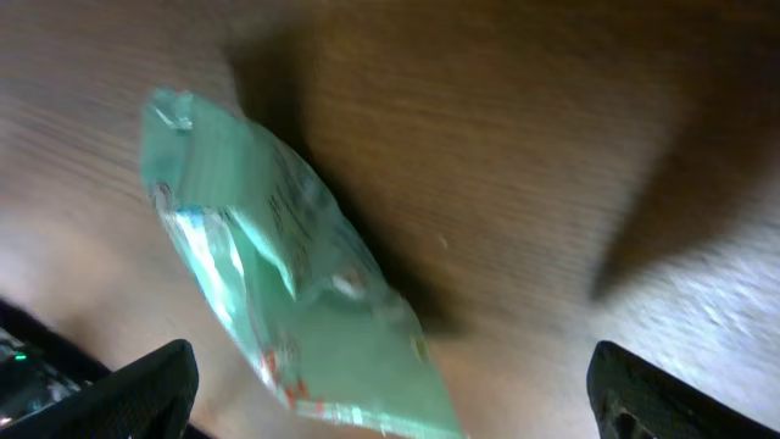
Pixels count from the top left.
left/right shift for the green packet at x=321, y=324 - 0.018 metres to the left
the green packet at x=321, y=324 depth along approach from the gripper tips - 0.015 metres
